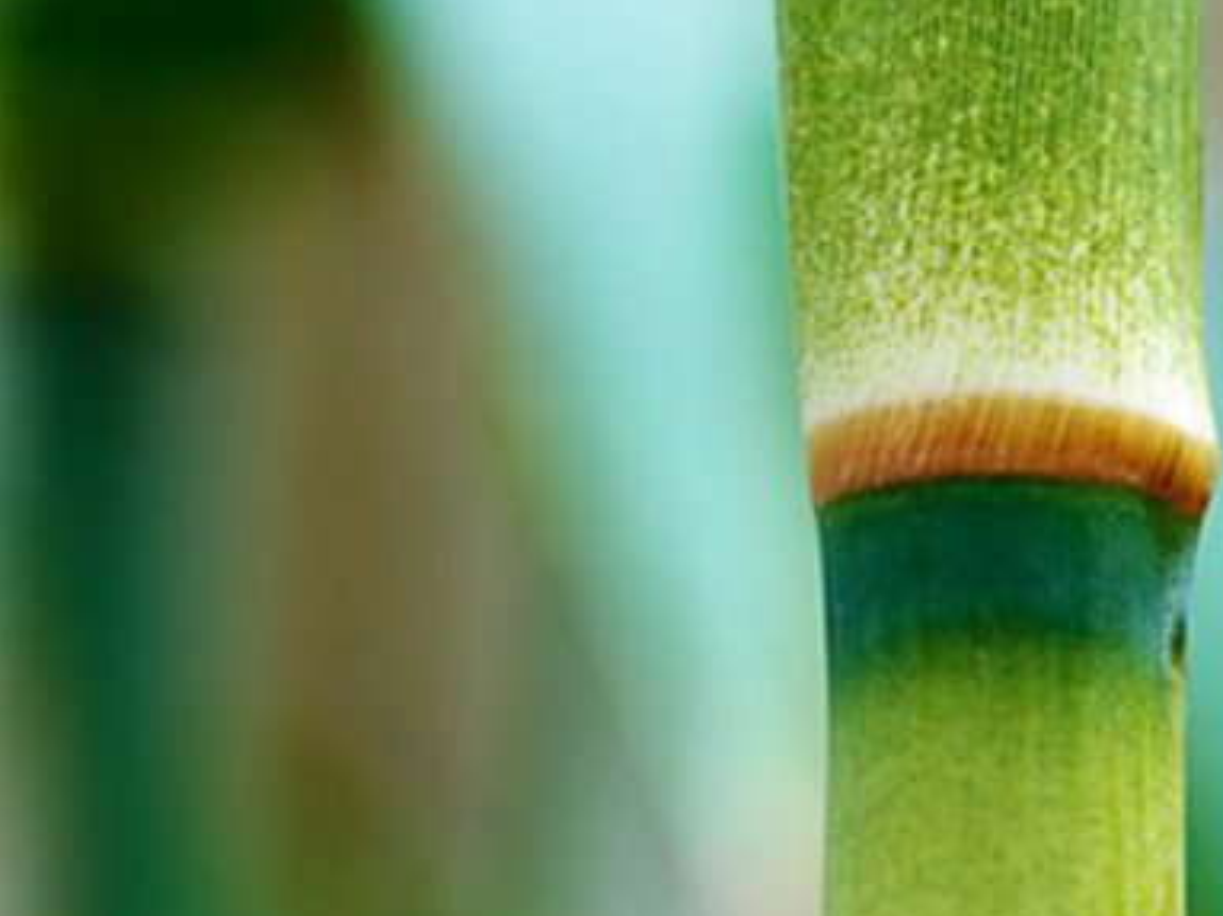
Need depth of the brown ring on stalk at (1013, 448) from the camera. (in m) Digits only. 0.277
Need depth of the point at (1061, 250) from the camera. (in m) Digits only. 0.275
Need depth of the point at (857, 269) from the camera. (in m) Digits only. 0.277
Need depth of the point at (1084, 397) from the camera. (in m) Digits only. 0.277
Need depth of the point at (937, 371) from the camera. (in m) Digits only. 0.276
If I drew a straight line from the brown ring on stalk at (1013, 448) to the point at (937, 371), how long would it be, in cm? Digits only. 0.5
